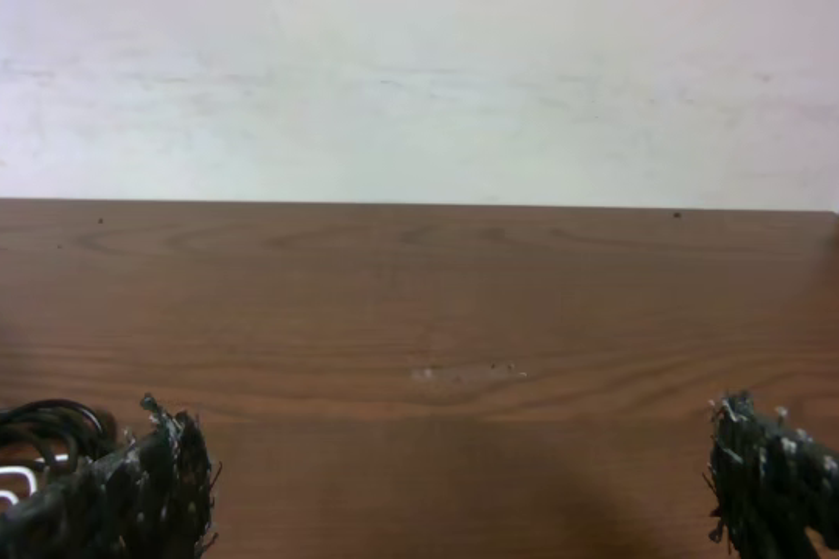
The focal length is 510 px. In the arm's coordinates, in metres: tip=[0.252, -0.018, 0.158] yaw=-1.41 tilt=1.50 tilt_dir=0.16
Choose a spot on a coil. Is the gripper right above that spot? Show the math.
Coil: at (28, 423)
Going straight down, the gripper lands: below the picture
Gap right in the picture: about -0.248 m
Gap up in the picture: about 0.151 m
Picture right, in the arm's axes = (cos(yaw), sin(yaw)) = (cos(-1.41), sin(-1.41)) = (0.160, -0.987)
Picture up, in the arm's axes = (-sin(yaw), cos(yaw)) = (0.987, 0.160)
Move = gap right * picture right + gap up * picture up = -0.248 * (0.160, -0.987) + 0.151 * (0.987, 0.160) = (0.109, 0.269) m
Goal = tip + move = (0.252, -0.018) + (0.109, 0.269) = (0.361, 0.251) m
Distance to move = sqrt(0.109^2 + 0.269^2) = 0.290 m
Lined up (within 0.02 m)? 0.290 >= 0.02, so no
